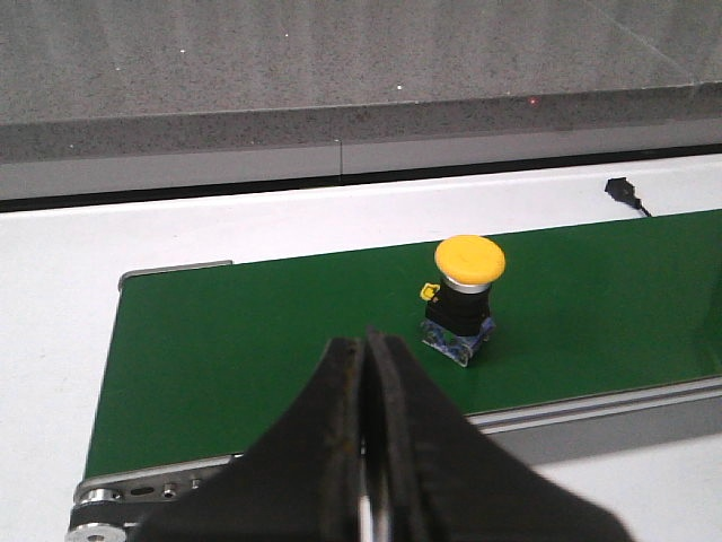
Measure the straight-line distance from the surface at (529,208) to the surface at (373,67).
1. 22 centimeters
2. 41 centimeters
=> 1.
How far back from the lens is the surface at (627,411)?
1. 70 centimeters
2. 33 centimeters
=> 2.
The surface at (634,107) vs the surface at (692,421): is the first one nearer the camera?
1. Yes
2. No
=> 2.
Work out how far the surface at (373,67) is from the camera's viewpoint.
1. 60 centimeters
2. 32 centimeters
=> 1.
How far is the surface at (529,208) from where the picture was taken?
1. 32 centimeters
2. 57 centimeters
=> 2.
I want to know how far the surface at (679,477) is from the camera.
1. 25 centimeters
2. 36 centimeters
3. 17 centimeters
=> 2.
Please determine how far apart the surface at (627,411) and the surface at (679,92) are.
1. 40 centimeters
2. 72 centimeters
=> 1.
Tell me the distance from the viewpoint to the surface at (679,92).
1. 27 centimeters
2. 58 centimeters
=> 2.
